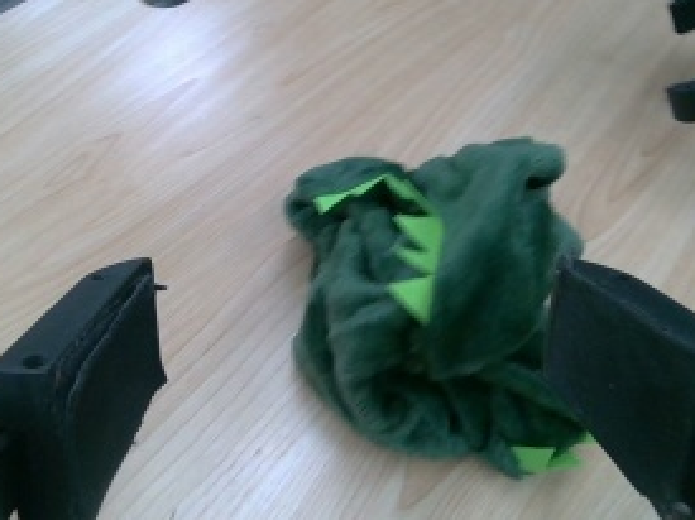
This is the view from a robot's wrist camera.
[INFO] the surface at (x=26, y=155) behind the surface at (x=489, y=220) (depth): 14.7 centimeters
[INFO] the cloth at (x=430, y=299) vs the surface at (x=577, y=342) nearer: the surface at (x=577, y=342)
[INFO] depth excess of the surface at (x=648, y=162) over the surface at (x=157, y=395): 9.9 centimeters
